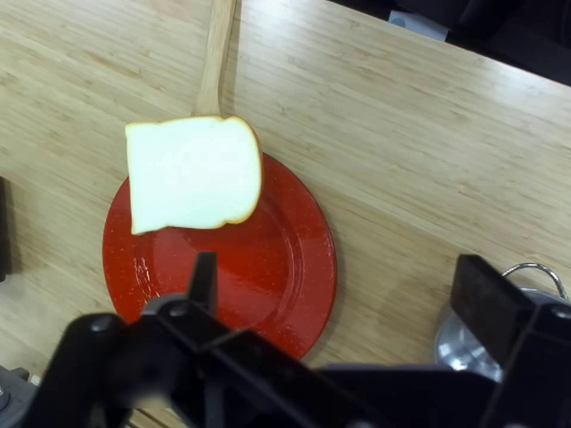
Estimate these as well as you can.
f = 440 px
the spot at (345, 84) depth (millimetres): 403
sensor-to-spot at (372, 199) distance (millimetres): 413
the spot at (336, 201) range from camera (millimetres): 422
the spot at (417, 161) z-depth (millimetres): 397
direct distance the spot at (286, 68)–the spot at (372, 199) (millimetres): 148
